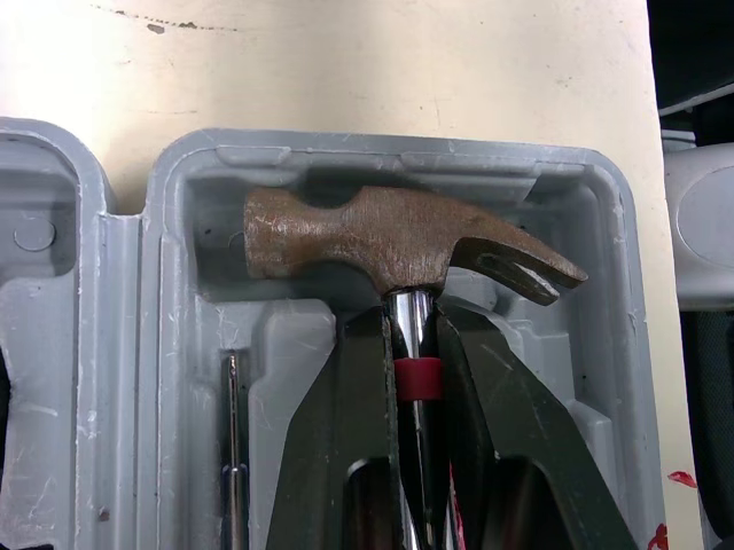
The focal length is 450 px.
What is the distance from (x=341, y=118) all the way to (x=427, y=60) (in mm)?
36

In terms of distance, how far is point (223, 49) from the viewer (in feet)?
0.413

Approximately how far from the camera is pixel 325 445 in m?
0.062

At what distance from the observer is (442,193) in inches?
4.47

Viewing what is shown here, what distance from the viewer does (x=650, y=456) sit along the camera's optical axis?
0.109 metres

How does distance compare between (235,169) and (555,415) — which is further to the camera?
(235,169)

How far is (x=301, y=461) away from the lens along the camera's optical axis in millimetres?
61

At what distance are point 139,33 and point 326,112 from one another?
5.5 centimetres

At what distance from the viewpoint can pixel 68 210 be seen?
101 millimetres

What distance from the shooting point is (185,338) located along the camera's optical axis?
9.3 centimetres

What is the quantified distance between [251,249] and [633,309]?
0.093 metres

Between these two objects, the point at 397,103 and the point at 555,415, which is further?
the point at 397,103

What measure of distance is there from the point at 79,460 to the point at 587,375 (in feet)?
0.385

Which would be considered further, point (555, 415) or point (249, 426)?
point (249, 426)

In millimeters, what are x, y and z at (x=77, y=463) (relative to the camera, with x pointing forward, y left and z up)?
(85, 56, -36)

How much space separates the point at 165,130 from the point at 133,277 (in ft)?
0.159

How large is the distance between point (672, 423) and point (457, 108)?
0.119 metres

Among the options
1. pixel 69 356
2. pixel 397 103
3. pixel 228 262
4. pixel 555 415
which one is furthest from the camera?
pixel 397 103

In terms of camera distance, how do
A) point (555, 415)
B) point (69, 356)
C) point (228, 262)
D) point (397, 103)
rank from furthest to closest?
point (397, 103) → point (228, 262) → point (69, 356) → point (555, 415)

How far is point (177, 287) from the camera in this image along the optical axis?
0.091m

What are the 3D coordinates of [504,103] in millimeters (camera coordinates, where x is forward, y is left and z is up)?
(144, -43, 55)

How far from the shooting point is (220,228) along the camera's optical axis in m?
0.109

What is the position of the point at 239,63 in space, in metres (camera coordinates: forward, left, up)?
(0.126, 0.037, 0.059)
